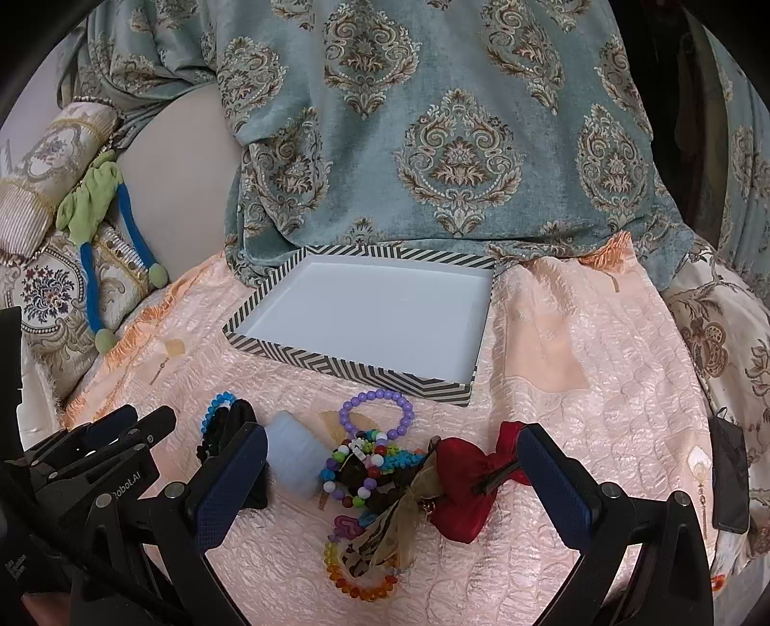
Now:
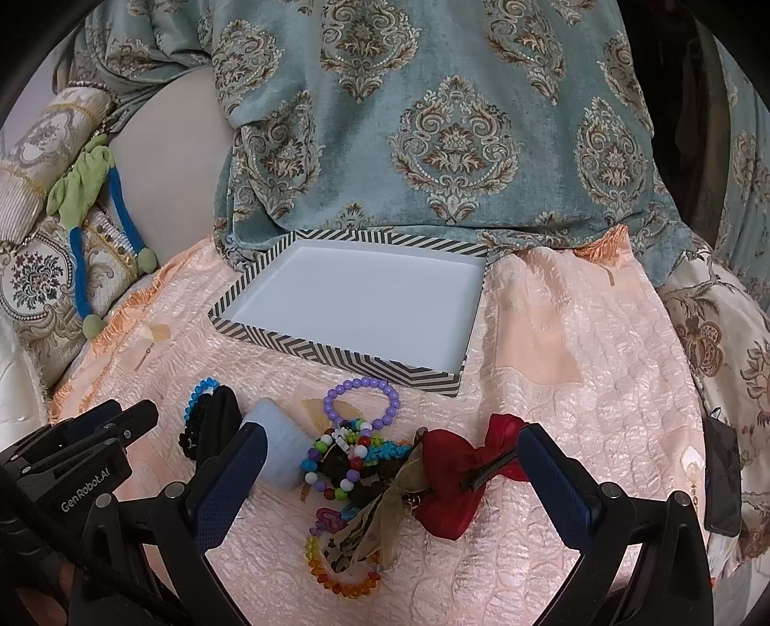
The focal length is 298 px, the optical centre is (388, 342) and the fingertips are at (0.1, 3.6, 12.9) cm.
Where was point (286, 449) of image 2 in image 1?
[307, 460]
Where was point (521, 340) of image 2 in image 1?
[529, 350]
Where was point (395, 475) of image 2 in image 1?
[410, 482]
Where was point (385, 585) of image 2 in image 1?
[402, 588]
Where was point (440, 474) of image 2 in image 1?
[453, 480]
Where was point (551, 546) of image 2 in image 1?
[561, 547]
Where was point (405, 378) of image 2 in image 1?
[418, 389]
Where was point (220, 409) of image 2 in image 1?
[239, 422]
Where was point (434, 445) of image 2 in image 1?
[447, 453]
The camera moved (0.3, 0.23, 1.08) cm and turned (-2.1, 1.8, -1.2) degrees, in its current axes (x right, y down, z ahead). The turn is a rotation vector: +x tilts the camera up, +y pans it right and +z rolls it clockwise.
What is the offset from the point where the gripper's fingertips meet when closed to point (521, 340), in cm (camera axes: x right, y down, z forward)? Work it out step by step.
Same point in image 1: (529, 350)
Lens distortion: small
With the camera's turn undone = (529, 350) rotated by (2.1, -1.8, 1.2) degrees = (518, 342)
Parallax in x = 518 − 521 = -3 px, too small to triangulate
Estimated depth ≈ 28.9 cm
Right of the camera ≈ 13.9 cm
Down from the camera ≈ -0.1 cm
Offset = (right, down, depth) − fingertips = (13.9, -0.1, 28.9) − (0.1, 3.6, 12.9) = (13.8, -3.7, 16.0) cm
Would the fingertips close on that exact spot? no
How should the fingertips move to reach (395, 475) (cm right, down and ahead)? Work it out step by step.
Same point in image 1: (410, 482)
Lens distortion: small
With the camera's turn undone = (410, 482) rotated by (2.1, -1.8, 1.2) degrees = (398, 469)
Parallax in y = 469 − 475 = -6 px, too small to triangulate
Estimated depth ≈ 19.3 cm
Right of the camera ≈ 0.5 cm
Down from the camera ≈ 9.3 cm
Offset = (right, down, depth) − fingertips = (0.5, 9.3, 19.3) − (0.1, 3.6, 12.9) = (0.4, 5.7, 6.4) cm
Would the fingertips close on that exact spot? no
